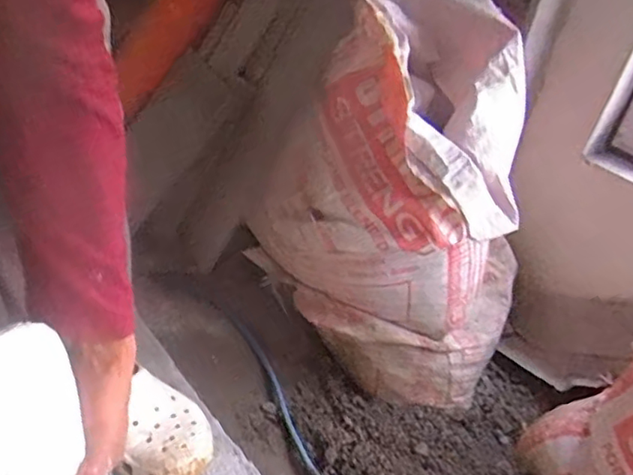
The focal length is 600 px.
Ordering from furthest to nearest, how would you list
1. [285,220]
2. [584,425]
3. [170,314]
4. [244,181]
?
[244,181] > [170,314] > [285,220] > [584,425]

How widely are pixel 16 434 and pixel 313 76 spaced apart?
0.66 m

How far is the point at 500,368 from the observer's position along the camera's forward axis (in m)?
0.88

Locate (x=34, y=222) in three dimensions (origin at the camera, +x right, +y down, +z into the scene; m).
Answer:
(-0.202, -0.010, 0.420)

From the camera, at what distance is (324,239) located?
0.70 metres

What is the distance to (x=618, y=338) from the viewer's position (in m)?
0.83

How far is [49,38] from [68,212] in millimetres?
126

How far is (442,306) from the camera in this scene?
75.3 centimetres

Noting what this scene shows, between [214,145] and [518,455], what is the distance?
66.4 centimetres

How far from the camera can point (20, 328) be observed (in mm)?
418

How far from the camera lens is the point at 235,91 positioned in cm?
98.5

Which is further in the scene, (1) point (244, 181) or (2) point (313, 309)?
(1) point (244, 181)

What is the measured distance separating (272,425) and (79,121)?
49.4 cm

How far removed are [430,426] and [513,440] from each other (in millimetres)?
106

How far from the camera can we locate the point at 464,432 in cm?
75.5

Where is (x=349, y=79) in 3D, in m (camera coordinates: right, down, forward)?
(0.039, -0.187, 0.724)

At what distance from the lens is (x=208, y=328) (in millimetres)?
875

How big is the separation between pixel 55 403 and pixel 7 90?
0.22 m

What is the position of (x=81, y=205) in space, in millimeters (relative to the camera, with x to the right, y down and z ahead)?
(-167, -22, 420)

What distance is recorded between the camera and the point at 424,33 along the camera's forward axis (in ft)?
2.74

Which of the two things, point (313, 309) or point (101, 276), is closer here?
point (101, 276)

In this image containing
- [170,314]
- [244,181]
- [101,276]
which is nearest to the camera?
[101,276]

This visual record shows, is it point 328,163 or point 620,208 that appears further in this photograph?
point 620,208
